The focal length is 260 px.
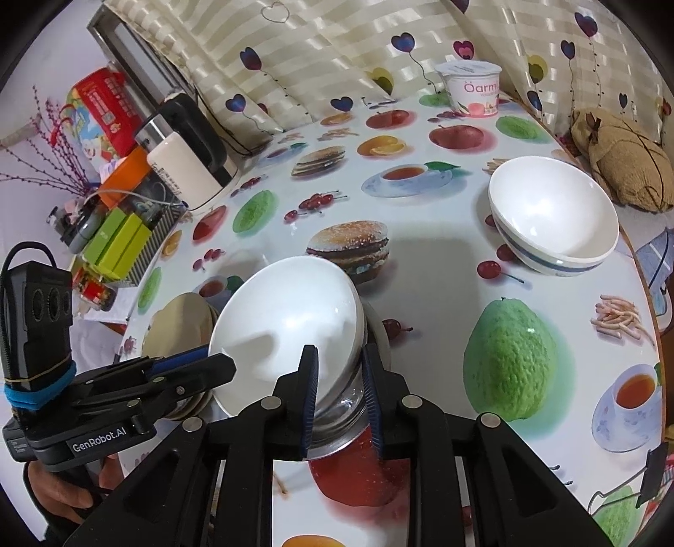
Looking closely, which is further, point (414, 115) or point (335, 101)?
point (335, 101)

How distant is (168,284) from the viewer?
15.04 inches

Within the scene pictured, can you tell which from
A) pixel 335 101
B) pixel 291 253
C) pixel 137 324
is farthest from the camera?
pixel 335 101

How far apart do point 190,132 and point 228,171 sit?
0.12 meters

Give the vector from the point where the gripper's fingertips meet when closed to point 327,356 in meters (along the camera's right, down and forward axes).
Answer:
(-0.007, 0.008, 0.031)

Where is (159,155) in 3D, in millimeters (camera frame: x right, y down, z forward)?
(-333, -245, 357)

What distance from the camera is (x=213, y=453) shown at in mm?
62

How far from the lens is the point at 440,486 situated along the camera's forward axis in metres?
0.04

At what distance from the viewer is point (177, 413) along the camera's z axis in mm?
198

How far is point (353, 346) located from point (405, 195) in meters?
0.21

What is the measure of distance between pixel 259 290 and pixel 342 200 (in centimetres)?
17.6

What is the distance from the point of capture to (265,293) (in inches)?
7.18

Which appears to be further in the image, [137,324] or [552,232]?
[137,324]

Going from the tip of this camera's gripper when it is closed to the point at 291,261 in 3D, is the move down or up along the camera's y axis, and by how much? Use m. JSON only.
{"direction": "up", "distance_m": 0.053}

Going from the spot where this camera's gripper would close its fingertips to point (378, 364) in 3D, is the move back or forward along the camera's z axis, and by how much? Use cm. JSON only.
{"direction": "back", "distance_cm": 2.5}

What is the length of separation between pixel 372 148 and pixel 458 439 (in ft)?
1.27

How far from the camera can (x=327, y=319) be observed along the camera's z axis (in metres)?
0.17

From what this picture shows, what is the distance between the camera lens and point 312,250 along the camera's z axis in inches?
10.97

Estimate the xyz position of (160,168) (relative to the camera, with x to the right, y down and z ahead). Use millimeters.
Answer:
(-340, -227, 377)

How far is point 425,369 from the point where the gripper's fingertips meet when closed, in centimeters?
7.8

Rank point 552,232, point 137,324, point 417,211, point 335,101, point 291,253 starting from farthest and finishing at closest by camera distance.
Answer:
1. point 335,101
2. point 137,324
3. point 291,253
4. point 417,211
5. point 552,232

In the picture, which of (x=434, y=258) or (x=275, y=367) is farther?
(x=434, y=258)

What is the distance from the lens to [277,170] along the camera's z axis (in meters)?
0.43

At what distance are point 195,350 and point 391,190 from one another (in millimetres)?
258

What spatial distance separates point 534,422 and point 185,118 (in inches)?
22.21

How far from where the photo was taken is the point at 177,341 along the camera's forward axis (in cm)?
25.5

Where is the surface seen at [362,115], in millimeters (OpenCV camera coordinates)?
(53, -348, 445)
